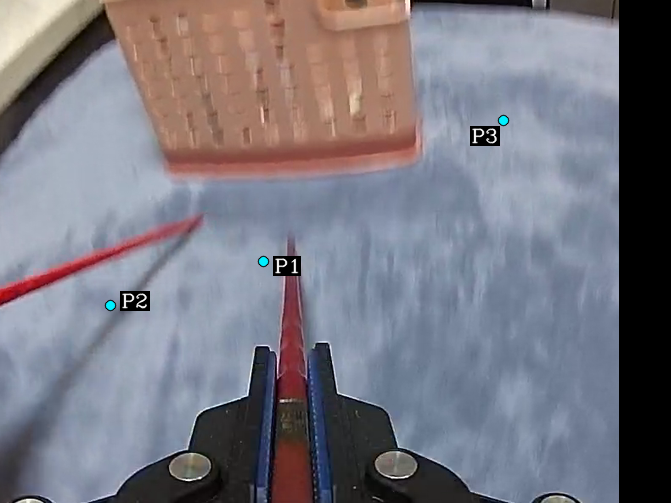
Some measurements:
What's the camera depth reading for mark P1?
approx. 11.7 in
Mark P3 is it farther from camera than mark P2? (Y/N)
Y
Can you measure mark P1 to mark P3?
approx. 7.7 in
